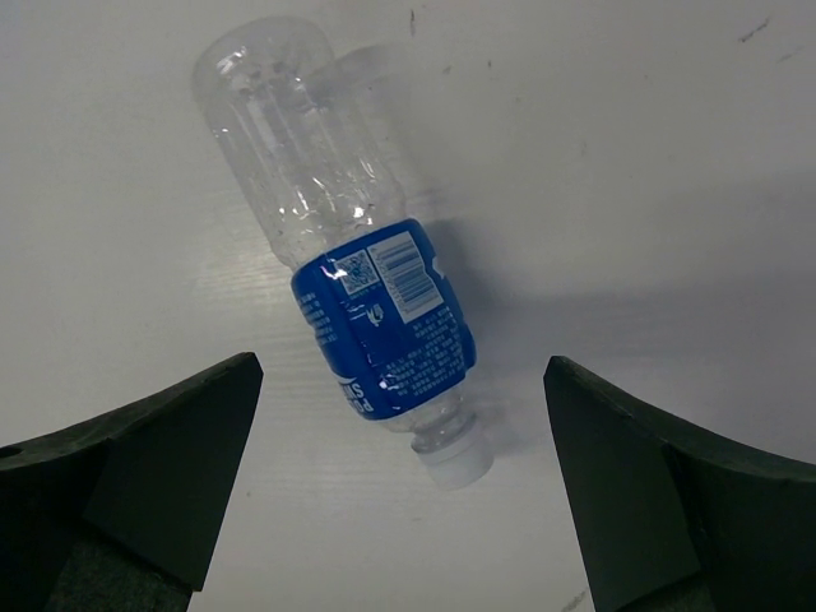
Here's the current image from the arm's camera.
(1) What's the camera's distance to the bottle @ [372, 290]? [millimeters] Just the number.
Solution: 192
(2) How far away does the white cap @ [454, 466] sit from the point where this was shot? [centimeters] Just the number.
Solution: 21.4
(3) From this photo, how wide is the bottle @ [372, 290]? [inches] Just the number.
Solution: 2.3
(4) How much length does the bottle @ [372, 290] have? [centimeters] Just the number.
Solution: 24.7
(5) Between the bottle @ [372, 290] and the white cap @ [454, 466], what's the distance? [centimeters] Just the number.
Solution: 8.5
